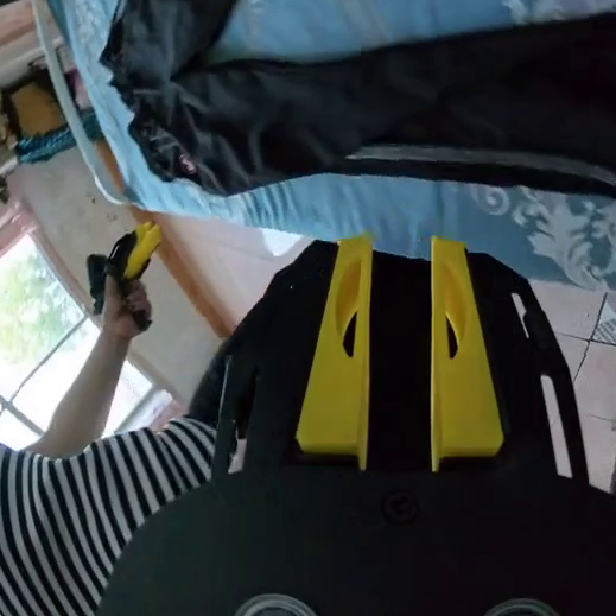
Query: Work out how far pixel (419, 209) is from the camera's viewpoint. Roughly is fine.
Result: About 38 cm.
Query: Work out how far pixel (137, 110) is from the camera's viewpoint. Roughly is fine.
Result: About 67 cm.
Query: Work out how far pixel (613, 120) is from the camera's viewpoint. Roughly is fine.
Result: About 16 cm.
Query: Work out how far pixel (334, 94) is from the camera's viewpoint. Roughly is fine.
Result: About 33 cm.
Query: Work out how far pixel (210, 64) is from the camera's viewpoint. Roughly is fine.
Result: About 44 cm.
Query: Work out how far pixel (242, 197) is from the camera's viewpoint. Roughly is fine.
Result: About 64 cm.
